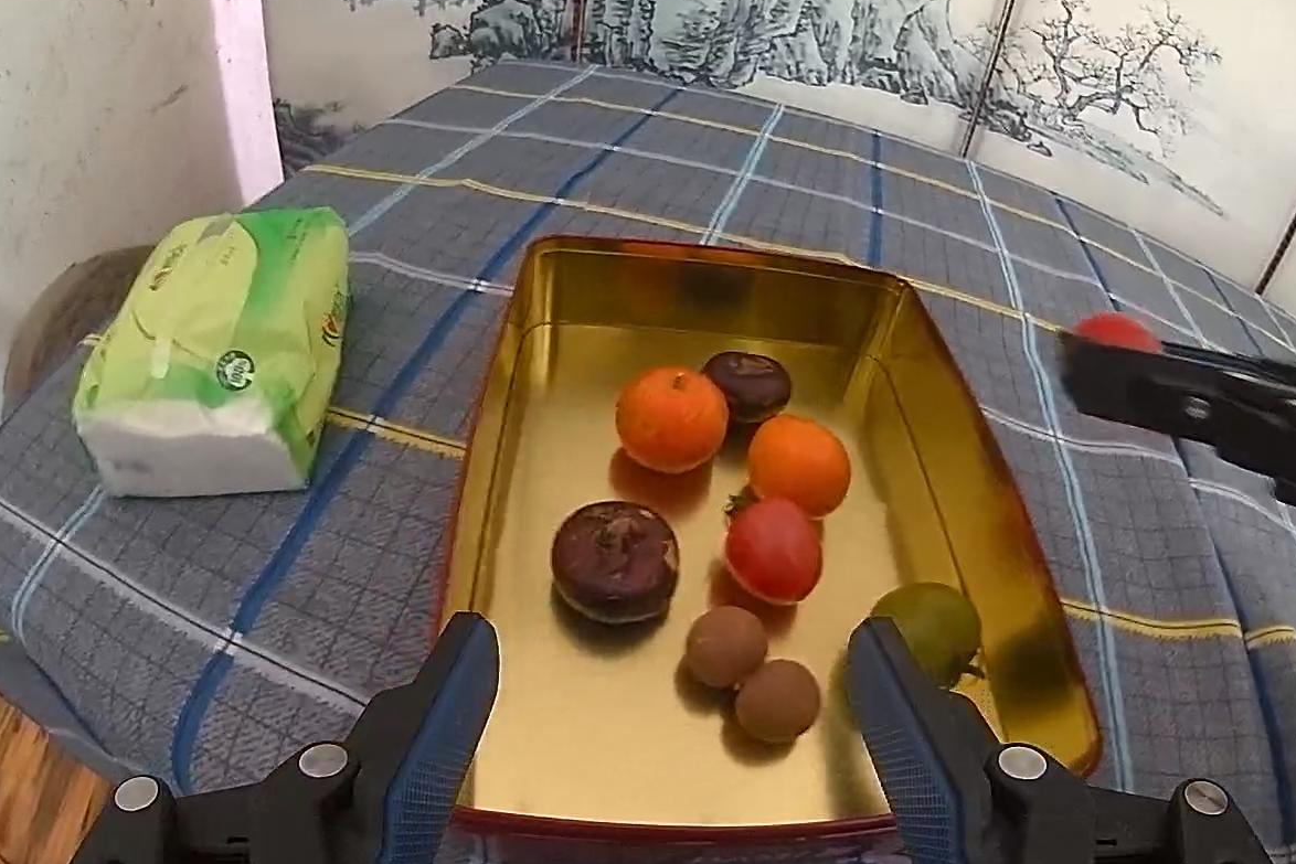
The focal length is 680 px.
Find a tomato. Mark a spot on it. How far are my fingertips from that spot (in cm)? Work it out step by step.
Where the fingertips would meet: at (668, 625), depth ≈ 13.1 cm
Tomato: at (775, 548), depth ≈ 21.0 cm
Ahead = object depth − fingertip depth = 21.0 − 13.1 = 7.9 cm
Right of the fingertips ≈ 3.4 cm
Down from the fingertips ≈ -0.3 cm
Total distance = √(ahead² + right² + down²) = √(7.9² + 3.4² + (-0.3)²) = 8.6 cm
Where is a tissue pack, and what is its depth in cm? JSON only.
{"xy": [221, 353], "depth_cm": 20.8}
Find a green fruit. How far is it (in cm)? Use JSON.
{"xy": [933, 626], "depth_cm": 18.9}
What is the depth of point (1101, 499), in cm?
28.5
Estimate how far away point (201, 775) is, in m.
0.151
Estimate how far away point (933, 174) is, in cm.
55.9
